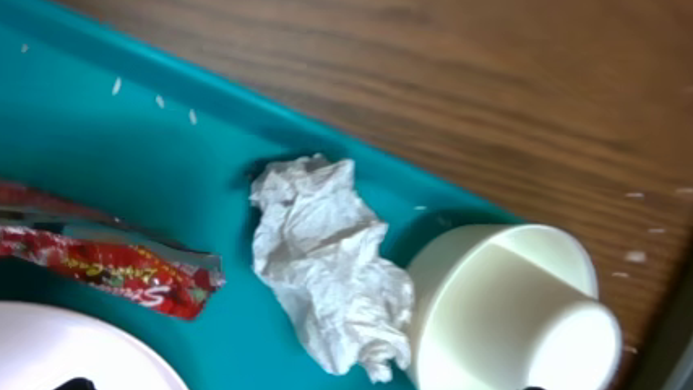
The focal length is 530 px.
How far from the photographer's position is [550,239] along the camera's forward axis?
0.278 m

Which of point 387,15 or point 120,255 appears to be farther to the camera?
point 387,15

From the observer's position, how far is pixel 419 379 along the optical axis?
0.252 meters

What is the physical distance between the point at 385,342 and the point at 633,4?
0.256m

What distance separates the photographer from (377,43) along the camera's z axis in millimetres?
264

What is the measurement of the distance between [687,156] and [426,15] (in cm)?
24.4

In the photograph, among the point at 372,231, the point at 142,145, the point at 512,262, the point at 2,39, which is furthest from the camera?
the point at 512,262

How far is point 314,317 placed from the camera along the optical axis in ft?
0.779

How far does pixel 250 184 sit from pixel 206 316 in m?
0.068

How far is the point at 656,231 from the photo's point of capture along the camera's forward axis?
15.57 inches

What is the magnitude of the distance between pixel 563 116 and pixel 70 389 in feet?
1.033

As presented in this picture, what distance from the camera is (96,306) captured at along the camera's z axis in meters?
0.225

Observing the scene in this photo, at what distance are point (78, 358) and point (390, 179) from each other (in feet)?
0.555

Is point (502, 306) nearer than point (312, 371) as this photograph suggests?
Yes

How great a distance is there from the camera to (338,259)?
0.787 feet

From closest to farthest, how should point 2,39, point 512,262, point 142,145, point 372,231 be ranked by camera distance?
point 2,39 → point 142,145 → point 372,231 → point 512,262

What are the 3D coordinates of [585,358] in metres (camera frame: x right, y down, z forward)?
(0.110, 0.076, 0.247)

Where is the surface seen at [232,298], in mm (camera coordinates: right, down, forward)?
(-56, 51, 254)

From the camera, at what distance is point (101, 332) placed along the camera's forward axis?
217 millimetres

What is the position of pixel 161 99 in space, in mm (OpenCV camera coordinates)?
(-79, -40, 220)

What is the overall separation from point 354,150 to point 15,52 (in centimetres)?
14.7

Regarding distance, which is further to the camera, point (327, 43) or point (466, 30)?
point (466, 30)

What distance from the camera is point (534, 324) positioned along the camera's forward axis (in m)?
0.242
